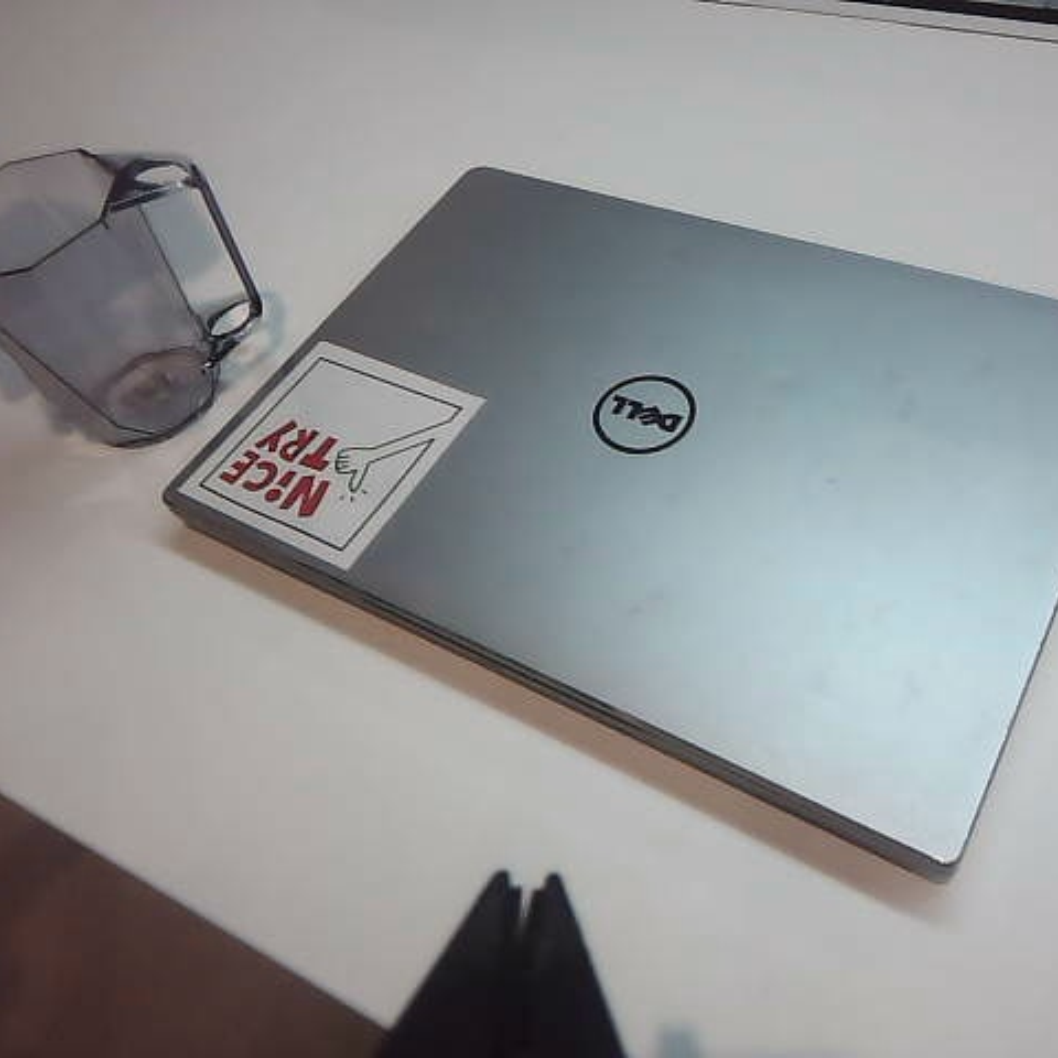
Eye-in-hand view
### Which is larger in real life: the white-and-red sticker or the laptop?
The laptop

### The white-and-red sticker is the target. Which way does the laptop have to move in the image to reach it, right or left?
Left

